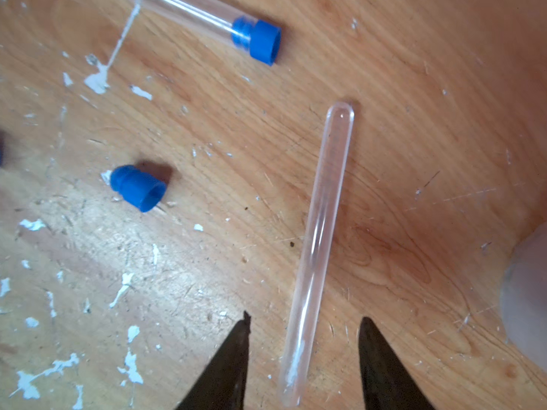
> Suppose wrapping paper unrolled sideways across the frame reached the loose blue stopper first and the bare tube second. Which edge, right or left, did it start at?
left
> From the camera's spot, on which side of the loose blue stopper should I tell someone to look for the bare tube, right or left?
right
